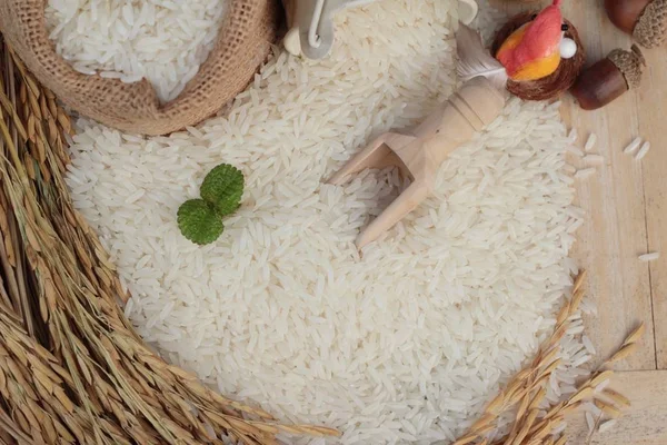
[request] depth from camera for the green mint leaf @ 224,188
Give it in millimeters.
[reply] Roughly 410mm from the viewpoint.
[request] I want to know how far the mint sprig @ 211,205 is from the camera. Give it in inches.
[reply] It's roughly 16.2in from the lens.
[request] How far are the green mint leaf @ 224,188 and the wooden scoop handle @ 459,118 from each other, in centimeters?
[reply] Approximately 8.6cm.
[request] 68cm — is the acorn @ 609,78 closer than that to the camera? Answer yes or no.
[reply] Yes
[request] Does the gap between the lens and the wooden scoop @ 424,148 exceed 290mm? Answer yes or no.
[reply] Yes
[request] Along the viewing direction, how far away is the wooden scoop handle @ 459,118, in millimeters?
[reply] It's 414mm away.
